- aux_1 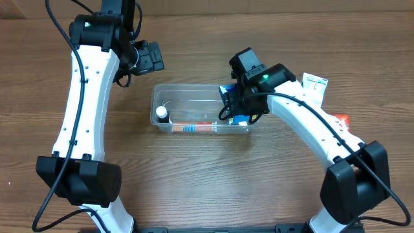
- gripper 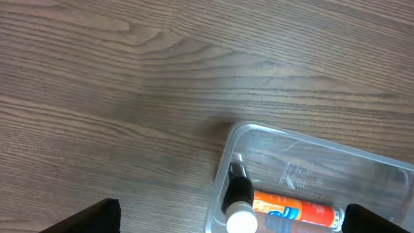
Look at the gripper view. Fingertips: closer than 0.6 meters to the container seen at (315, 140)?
yes
